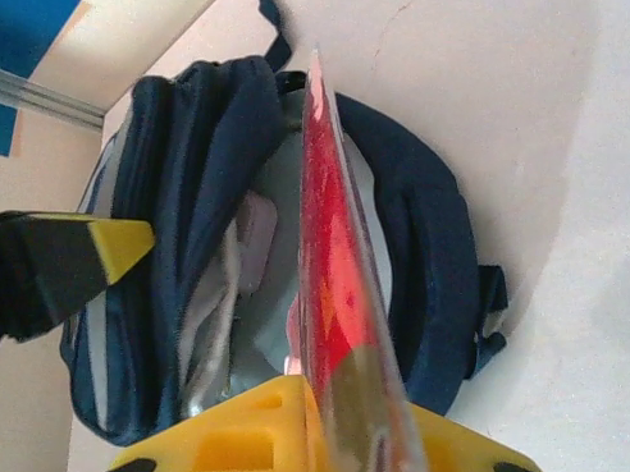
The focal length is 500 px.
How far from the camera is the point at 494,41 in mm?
348

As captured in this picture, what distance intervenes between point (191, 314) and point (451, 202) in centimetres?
17.2

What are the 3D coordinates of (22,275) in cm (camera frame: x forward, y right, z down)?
(25.7, -15.0, 2.0)

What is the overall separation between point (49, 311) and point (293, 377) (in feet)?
0.711

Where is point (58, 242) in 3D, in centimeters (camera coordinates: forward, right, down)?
(25.7, -13.1, 0.3)

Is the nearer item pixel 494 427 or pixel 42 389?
pixel 494 427

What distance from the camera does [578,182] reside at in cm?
28.9

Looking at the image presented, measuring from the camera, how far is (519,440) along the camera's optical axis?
11.23 inches

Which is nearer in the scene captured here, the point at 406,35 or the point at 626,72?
the point at 626,72

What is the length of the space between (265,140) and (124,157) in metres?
0.083

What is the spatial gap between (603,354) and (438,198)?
4.94 inches

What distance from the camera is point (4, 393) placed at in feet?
2.497

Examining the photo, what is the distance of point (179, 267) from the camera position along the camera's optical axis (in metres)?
0.275

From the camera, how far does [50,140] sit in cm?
91.6

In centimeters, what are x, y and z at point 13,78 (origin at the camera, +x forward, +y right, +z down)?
(87.1, -52.8, -27.6)

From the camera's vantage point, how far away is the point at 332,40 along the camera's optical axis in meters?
0.482

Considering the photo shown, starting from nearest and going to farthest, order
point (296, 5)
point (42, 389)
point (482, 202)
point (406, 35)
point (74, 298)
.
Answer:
1. point (74, 298)
2. point (482, 202)
3. point (406, 35)
4. point (296, 5)
5. point (42, 389)

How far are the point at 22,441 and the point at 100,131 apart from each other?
1.862 feet

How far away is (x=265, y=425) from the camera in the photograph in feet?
0.240

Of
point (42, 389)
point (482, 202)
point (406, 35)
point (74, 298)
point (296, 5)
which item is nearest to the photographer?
point (74, 298)

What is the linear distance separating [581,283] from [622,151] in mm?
76

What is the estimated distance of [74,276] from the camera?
0.262 m

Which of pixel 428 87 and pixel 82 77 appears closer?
pixel 428 87
